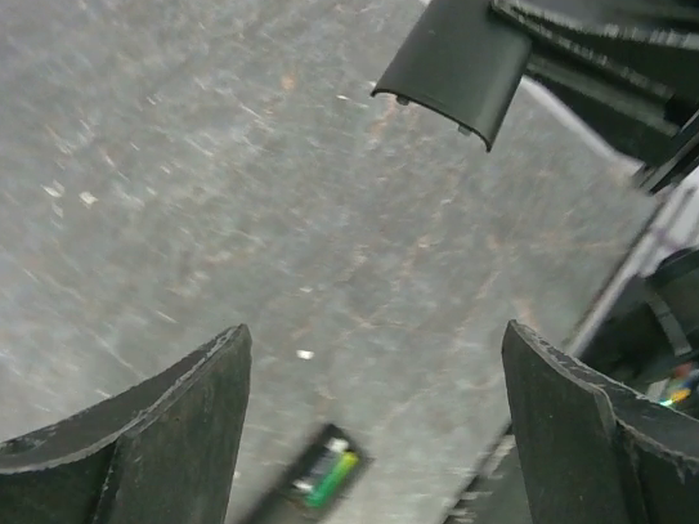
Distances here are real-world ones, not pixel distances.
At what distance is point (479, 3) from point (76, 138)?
38.1 cm

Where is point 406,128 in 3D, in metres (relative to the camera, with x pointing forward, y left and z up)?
(0.581, -0.060, 0.141)

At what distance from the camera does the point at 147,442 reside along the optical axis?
0.085 m

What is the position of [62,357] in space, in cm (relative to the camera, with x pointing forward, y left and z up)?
(36.9, 18.5, -6.2)

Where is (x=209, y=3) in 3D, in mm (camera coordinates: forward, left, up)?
(595, 147, 273)

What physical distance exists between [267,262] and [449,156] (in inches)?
9.49

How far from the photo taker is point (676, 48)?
17.3cm

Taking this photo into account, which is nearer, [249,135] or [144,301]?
[144,301]

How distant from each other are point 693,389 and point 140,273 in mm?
486

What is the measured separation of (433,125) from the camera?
23.48 inches

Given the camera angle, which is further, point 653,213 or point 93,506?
point 653,213

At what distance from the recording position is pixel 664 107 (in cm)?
19.6

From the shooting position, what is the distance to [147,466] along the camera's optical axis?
8.5 cm

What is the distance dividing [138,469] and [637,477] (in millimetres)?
70

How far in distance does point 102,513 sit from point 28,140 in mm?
451

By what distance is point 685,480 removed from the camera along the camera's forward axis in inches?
2.34

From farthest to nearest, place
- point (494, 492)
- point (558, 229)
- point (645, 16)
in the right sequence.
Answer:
1. point (558, 229)
2. point (494, 492)
3. point (645, 16)

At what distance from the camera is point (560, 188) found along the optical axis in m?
0.603

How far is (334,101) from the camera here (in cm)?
57.2

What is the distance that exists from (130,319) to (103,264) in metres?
0.049

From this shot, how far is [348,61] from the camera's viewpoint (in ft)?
2.007

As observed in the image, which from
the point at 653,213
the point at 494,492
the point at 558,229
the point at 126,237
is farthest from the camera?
the point at 653,213

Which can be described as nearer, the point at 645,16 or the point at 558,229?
the point at 645,16
